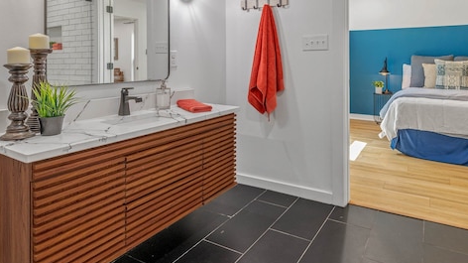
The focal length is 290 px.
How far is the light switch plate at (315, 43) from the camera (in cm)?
237.5
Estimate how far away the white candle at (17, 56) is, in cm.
124.6
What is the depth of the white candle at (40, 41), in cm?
132.4
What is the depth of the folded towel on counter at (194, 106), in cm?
207.2
